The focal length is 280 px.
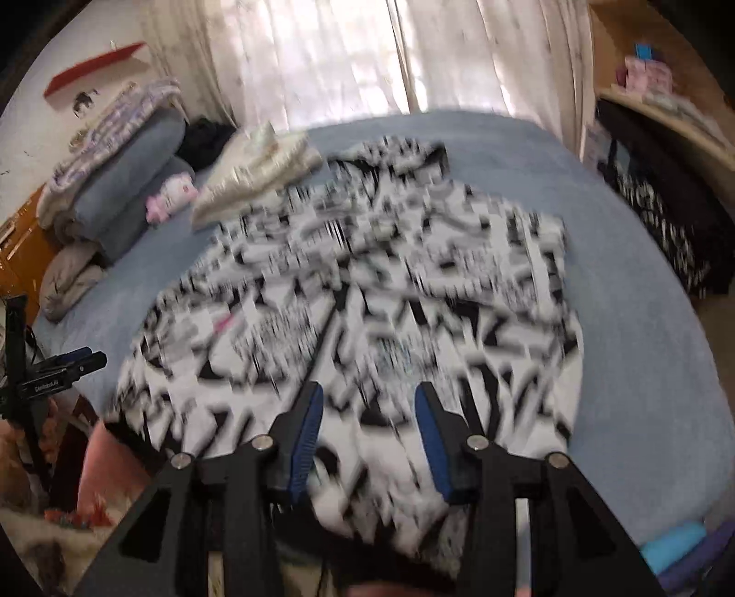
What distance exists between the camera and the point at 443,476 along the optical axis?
7.2 centimetres

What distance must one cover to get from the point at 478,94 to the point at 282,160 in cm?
116.7

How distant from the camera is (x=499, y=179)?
1.775ft

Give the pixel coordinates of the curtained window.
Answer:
[348, 51]

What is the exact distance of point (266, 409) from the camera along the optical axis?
248 mm

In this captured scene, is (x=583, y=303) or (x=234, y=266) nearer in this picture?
(x=583, y=303)

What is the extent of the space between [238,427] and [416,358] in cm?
18.9

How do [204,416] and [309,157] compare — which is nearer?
[204,416]

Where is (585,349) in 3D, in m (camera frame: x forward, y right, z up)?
(0.253, 0.241, -0.040)

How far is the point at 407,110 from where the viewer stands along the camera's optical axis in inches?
48.72

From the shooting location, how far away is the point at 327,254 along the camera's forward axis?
1.434 feet

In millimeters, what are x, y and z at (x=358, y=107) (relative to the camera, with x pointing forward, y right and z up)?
(1250, -81, 1136)

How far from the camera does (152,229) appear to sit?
70.8cm

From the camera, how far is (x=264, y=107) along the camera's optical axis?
49.07 inches

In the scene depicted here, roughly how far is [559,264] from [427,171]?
37.6 centimetres

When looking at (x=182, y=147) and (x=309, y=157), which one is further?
(x=182, y=147)

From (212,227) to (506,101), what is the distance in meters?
1.46

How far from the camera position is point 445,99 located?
112.9 cm
